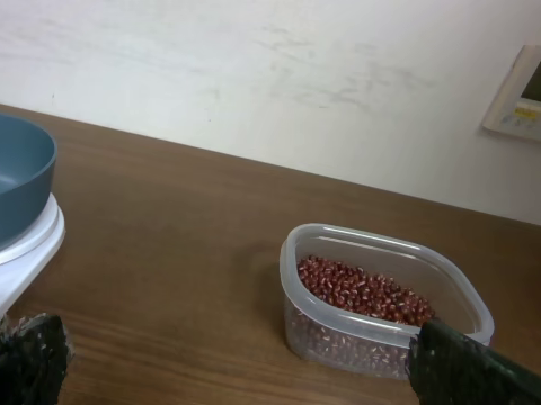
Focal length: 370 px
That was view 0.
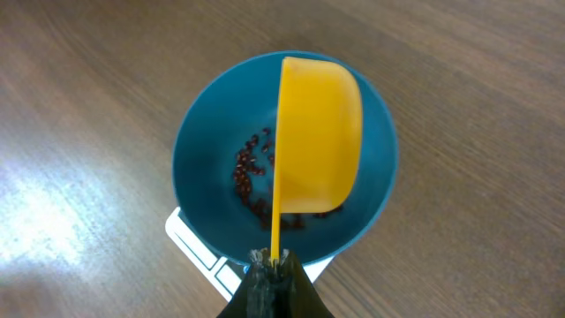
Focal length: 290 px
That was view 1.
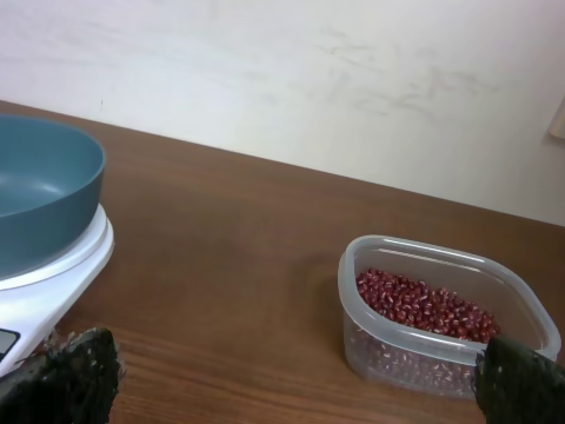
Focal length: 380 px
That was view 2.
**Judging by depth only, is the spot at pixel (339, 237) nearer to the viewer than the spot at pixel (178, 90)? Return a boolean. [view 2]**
True

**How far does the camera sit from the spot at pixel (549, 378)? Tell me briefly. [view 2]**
Roughly 6.7 cm from the viewpoint.

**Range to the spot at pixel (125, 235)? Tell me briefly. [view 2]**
Roughly 39.6 cm from the viewpoint.

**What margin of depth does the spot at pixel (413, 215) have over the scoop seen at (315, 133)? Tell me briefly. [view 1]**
16.7 cm, approximately.

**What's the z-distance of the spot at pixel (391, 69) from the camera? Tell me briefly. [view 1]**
32.7 cm, roughly.

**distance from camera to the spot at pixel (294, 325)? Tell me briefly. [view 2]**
Depth: 32.9 cm.

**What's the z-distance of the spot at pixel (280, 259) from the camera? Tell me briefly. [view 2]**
The spot at pixel (280, 259) sits about 40.6 cm away.

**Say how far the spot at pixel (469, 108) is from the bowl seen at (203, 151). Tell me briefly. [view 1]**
Roughly 27.2 cm in a straight line.

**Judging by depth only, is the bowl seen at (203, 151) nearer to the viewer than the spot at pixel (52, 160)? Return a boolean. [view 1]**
True

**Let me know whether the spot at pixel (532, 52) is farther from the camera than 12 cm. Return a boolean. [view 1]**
True

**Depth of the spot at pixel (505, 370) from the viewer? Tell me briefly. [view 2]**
I'd say 8.2 cm.

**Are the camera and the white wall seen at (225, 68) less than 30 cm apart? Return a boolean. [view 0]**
False

